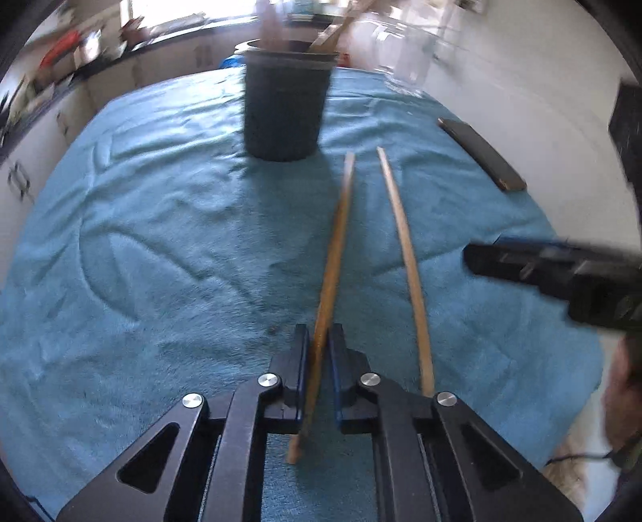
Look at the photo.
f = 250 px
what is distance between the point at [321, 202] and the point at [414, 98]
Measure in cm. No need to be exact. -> 37 centimeters
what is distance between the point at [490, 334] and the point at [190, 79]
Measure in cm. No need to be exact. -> 59 centimeters
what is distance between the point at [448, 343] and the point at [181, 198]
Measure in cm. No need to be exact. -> 22 centimeters
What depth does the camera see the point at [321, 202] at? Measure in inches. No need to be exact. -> 7 inches
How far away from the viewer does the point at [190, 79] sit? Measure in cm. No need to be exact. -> 33 centimeters
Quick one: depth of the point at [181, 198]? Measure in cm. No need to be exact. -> 17 centimeters
